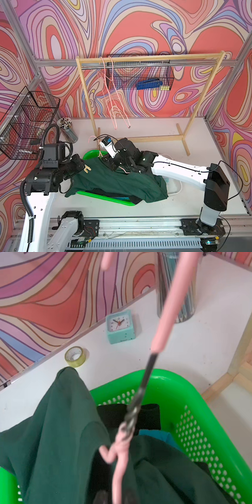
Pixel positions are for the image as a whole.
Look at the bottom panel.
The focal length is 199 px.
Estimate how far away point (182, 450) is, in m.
0.278
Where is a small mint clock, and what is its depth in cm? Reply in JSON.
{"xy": [121, 328], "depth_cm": 42.7}
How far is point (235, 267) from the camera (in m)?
0.495
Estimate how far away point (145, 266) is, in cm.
53.9
